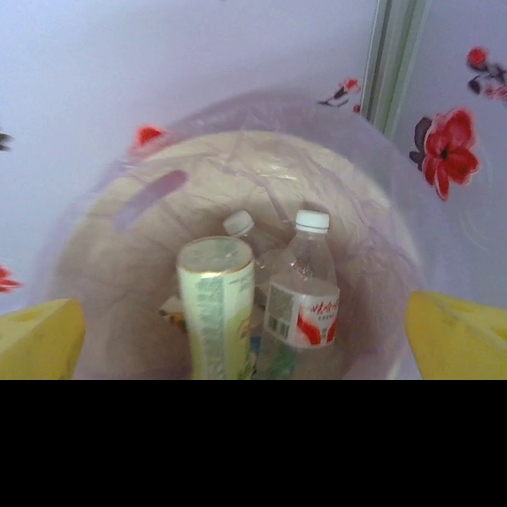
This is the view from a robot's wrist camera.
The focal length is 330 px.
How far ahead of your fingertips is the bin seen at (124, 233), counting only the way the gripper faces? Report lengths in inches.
approximately 7.9 inches
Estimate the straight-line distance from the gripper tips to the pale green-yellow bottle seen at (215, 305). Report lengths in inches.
approximately 7.2 inches
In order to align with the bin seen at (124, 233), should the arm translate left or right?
left
